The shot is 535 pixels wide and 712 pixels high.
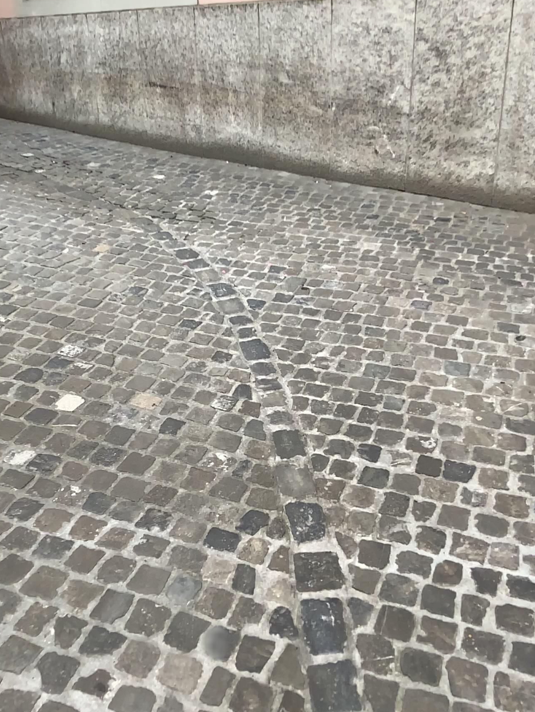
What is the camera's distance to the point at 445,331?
294 centimetres

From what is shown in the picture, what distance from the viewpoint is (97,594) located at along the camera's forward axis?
1.75 metres

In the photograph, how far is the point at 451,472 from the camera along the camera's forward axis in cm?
214

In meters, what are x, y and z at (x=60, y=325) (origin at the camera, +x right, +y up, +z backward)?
(-0.95, 0.14, -3.04)

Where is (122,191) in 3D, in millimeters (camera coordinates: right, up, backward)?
(-1057, 1205, -4824)

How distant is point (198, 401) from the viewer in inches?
99.9

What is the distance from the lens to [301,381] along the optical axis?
2.64m

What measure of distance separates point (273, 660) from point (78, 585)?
1.84 feet

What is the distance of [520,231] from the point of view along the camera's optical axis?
4.10m

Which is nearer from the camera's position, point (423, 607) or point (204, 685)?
point (204, 685)

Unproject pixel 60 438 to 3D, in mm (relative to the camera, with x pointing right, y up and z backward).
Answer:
(-725, -288, -2334)

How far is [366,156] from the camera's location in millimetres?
4849

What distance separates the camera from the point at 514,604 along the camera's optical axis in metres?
1.69

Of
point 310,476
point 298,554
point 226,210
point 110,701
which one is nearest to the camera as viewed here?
point 110,701

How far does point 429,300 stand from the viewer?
10.6 feet

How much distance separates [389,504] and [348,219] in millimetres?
2652

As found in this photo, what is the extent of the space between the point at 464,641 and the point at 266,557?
553 mm

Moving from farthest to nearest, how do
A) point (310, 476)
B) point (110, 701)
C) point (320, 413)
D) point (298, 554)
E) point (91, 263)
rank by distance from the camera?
point (91, 263)
point (320, 413)
point (310, 476)
point (298, 554)
point (110, 701)

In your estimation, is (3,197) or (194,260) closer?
(194,260)

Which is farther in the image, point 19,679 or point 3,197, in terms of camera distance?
point 3,197

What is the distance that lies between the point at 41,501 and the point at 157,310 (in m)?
1.32

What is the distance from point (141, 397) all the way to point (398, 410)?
38.2 inches

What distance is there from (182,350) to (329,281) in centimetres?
99
